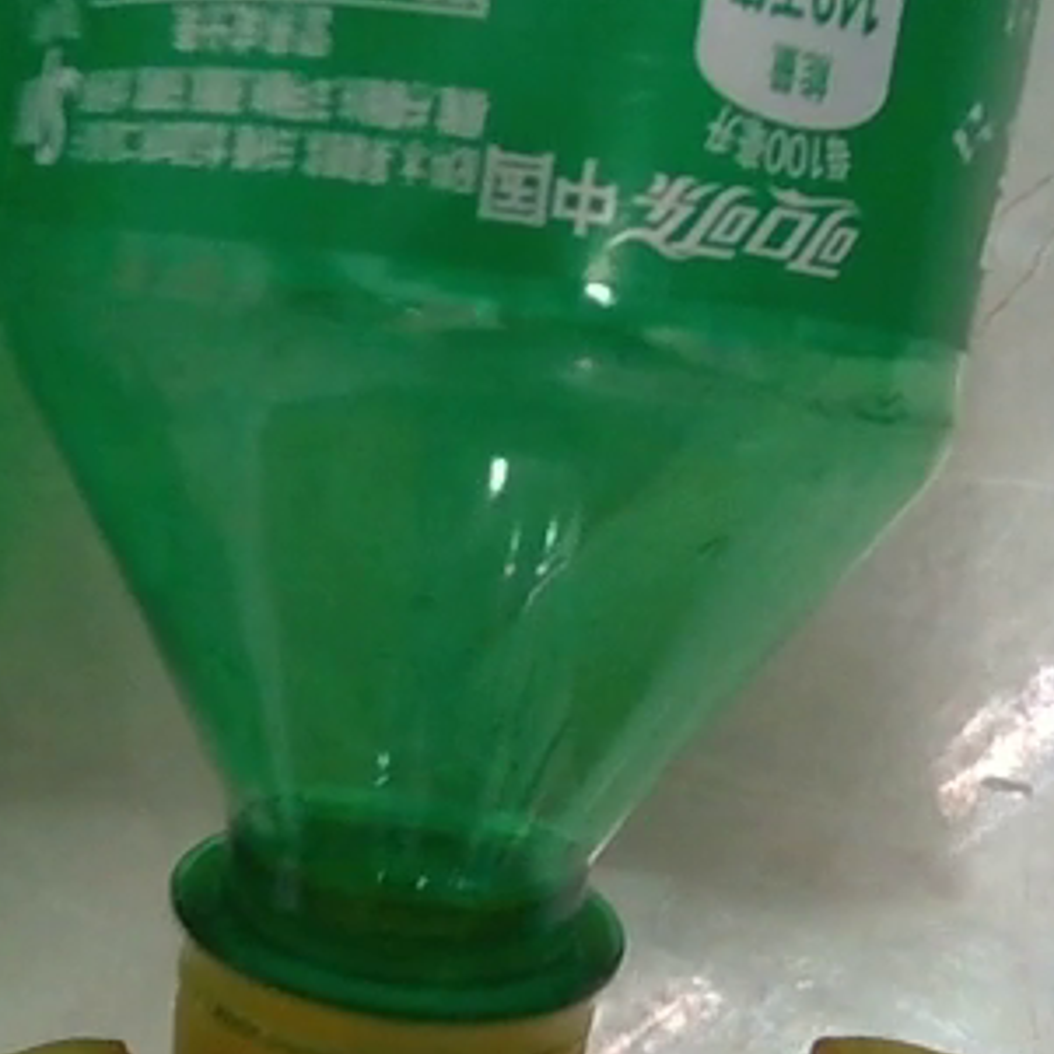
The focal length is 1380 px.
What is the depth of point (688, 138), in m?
0.063
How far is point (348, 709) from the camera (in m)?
0.079
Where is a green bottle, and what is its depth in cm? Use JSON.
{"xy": [491, 449], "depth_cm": 6.9}
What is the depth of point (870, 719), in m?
0.125
